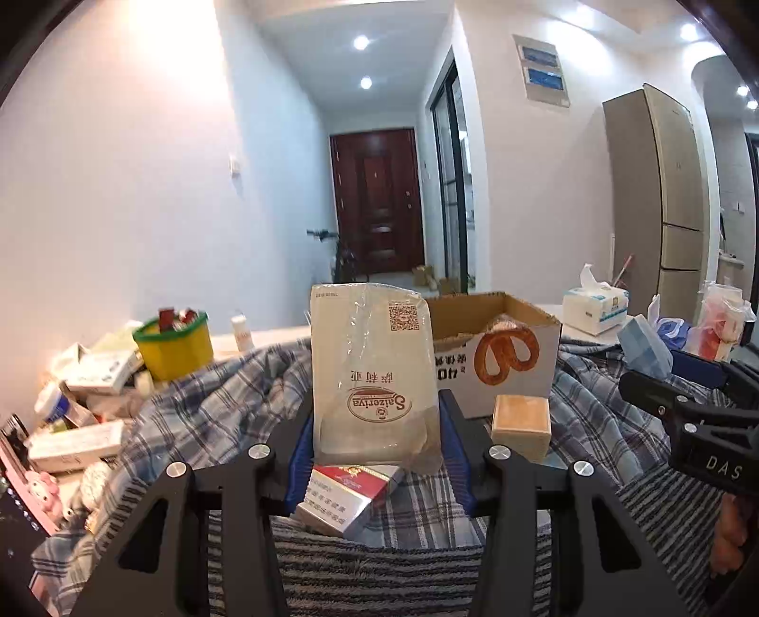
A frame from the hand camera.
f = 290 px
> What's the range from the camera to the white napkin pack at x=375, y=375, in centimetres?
Along the camera's viewing axis, the white napkin pack at x=375, y=375 is 10.7 centimetres out.
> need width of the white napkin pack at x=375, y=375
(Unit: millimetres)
The true width of the white napkin pack at x=375, y=375 is 47 millimetres.
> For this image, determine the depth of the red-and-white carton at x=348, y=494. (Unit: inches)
The distance between the lens and the red-and-white carton at x=348, y=494 is 7.1 inches.
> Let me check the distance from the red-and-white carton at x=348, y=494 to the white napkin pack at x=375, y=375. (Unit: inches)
Measured point to point, the red-and-white carton at x=348, y=494 and the white napkin pack at x=375, y=375 are 5.0 inches apart.
